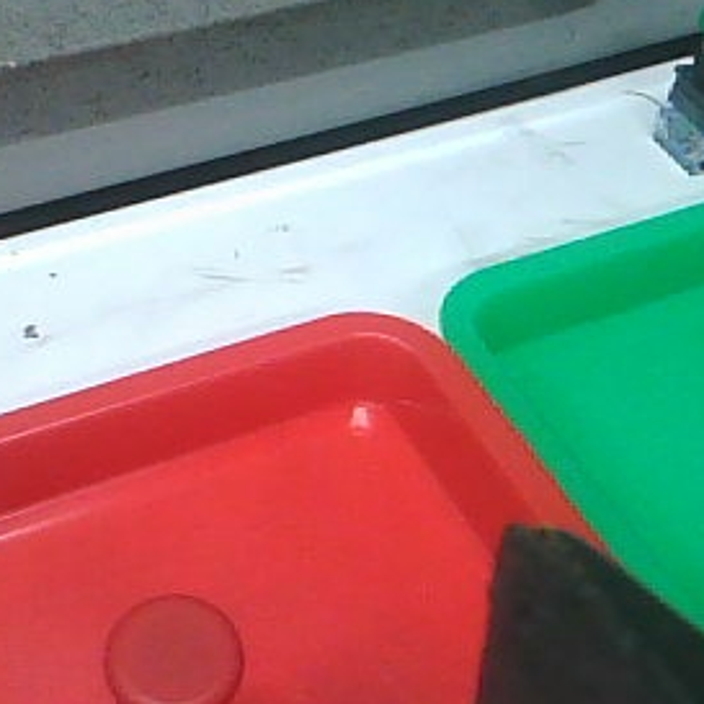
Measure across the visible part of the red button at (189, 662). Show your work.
Actual size ~ 3.6 cm
Endpoints: (107, 662), (241, 662)
Size in pixels = 241 - 107 = 134 px
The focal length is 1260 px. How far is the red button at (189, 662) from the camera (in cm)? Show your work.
Distance = focal length * actual size / size in pixels = 1260 * 3.6 / 134 = 33.9 cm
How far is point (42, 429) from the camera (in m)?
0.459
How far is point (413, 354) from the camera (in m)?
0.490
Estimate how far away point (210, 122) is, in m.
0.588
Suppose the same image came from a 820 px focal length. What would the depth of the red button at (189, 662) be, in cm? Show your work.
Distance = focal length * actual size / size in pixels = 820 * 3.6 / 134 = 22.0 cm
